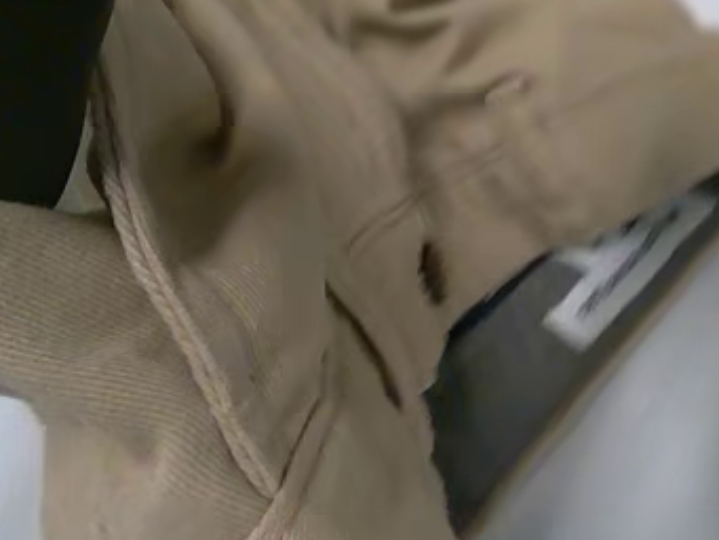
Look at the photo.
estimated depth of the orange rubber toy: not in the image
straight-line distance the pale label seen at <623, 281> to the spot at <658, 317>: 1.7 centimetres
